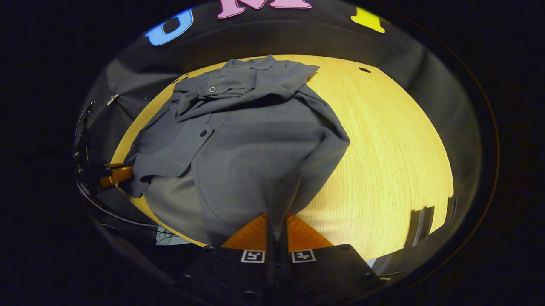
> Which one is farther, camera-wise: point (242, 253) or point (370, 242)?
point (370, 242)
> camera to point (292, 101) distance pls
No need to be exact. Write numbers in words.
twenty-four centimetres
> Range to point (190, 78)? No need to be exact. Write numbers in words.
twenty-six centimetres
